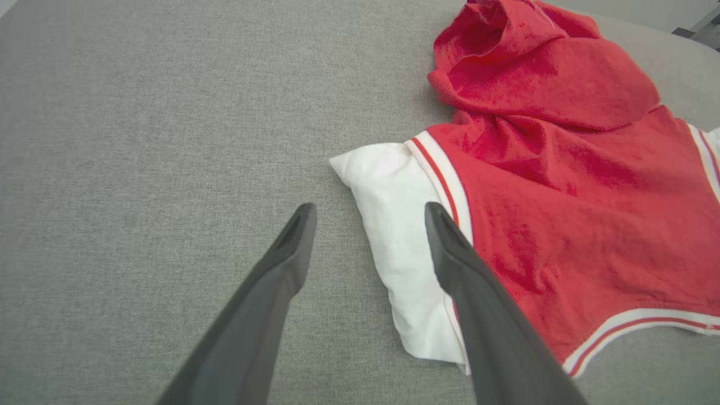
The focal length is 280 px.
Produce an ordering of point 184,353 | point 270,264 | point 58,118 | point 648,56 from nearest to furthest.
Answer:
point 270,264 < point 184,353 < point 58,118 < point 648,56

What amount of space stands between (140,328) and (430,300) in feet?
0.525

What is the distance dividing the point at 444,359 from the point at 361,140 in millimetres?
151

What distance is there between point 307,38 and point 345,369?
0.843 feet

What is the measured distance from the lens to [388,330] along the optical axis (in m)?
0.164

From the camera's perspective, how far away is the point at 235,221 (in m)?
0.170

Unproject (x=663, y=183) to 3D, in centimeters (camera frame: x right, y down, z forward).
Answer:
(23.7, -0.7, 20.2)

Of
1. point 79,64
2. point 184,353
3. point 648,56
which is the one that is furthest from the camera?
point 648,56

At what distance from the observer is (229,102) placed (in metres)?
0.203

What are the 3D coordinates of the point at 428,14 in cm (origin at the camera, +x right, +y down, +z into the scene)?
(7.4, -19.0, 28.8)

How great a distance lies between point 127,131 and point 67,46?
4.64 inches

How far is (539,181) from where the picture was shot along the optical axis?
0.183 m

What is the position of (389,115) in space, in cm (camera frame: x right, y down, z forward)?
(2.4, -6.2, 21.8)

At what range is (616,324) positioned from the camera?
7.26 inches

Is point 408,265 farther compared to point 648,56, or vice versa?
point 648,56

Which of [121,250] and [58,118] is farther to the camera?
[58,118]

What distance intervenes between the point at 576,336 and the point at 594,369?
0.099ft

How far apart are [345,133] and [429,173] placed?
75mm

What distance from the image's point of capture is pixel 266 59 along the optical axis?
0.738 feet

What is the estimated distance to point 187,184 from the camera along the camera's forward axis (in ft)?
0.571

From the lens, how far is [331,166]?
193 mm

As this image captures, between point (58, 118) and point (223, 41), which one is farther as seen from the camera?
point (223, 41)

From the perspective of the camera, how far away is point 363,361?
0.515 ft
